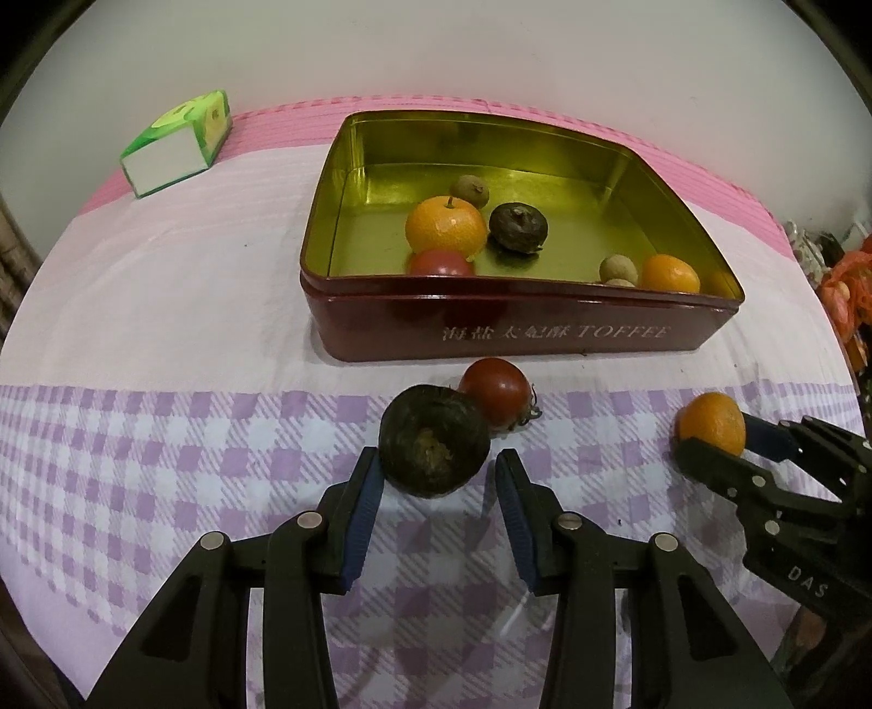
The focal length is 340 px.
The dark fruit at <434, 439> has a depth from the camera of 10.8 cm.
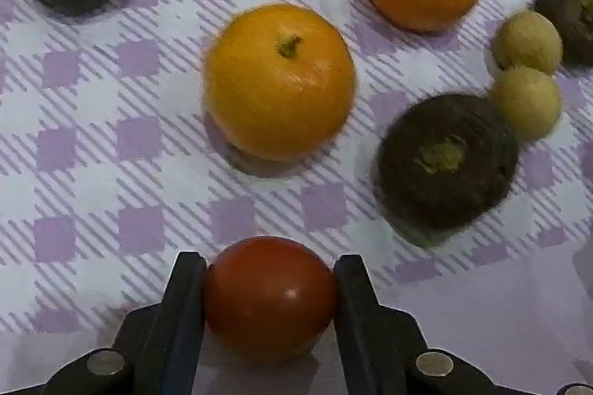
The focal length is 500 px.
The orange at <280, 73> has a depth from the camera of 11.9 cm.
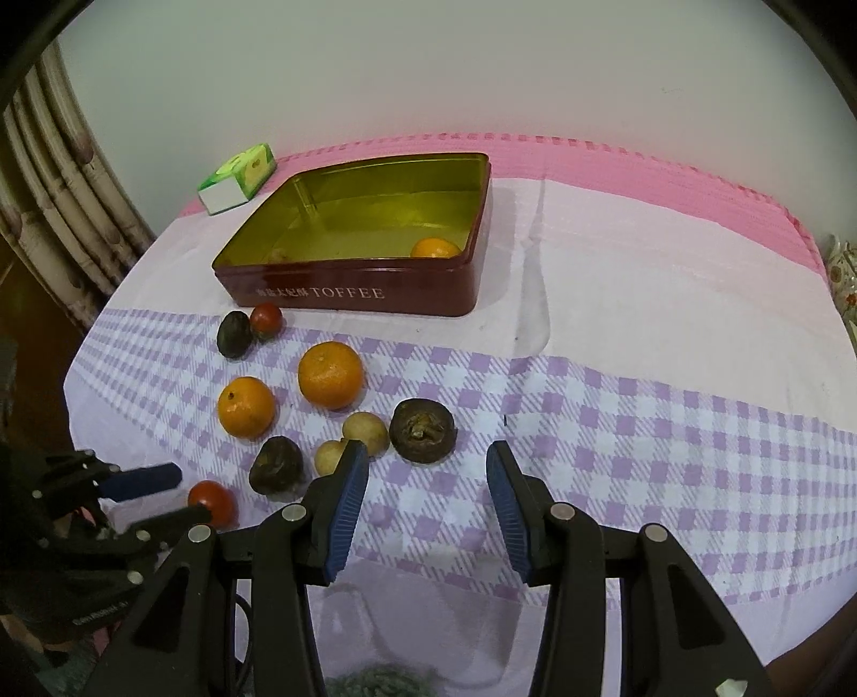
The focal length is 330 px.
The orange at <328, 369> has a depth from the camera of 18.7 cm.
